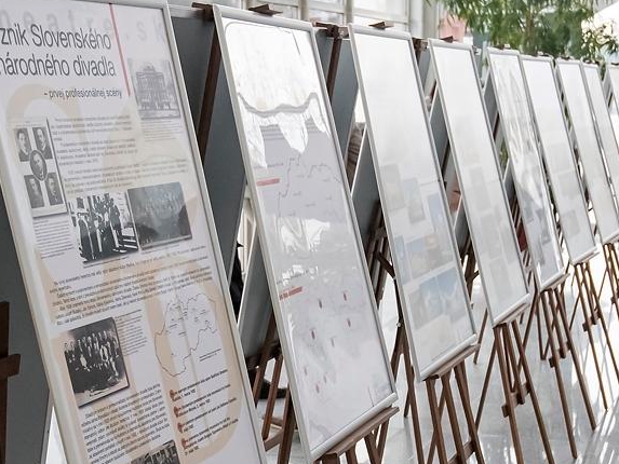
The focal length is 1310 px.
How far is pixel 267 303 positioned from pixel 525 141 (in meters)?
2.27

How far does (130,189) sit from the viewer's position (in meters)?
2.34

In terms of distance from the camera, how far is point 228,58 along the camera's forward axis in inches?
114

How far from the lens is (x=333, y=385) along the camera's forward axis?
298cm

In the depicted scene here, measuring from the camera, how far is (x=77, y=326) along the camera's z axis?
83.0 inches

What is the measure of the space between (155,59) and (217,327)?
1.75 ft

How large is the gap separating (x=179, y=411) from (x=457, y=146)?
2.22m

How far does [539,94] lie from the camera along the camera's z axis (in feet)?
20.4

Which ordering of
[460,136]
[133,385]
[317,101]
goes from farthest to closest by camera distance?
[460,136], [317,101], [133,385]

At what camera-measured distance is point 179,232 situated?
8.11 feet

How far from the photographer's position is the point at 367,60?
12.2 feet

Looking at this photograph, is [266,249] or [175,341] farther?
[266,249]

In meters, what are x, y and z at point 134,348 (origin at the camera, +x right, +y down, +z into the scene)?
(-0.30, 0.20, 2.24)

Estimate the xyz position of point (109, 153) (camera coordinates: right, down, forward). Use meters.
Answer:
(-0.35, -0.14, 2.32)

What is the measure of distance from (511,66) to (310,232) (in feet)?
9.37

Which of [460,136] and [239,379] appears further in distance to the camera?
[460,136]

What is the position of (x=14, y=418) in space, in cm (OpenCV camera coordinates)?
(-59, 37, 257)

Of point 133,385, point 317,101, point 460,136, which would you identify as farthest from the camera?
point 460,136

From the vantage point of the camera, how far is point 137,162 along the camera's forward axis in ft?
7.85

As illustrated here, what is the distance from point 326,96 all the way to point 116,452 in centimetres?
151

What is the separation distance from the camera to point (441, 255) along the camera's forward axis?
3.90 m

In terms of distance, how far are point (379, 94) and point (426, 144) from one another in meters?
0.38

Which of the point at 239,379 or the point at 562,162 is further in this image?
the point at 562,162
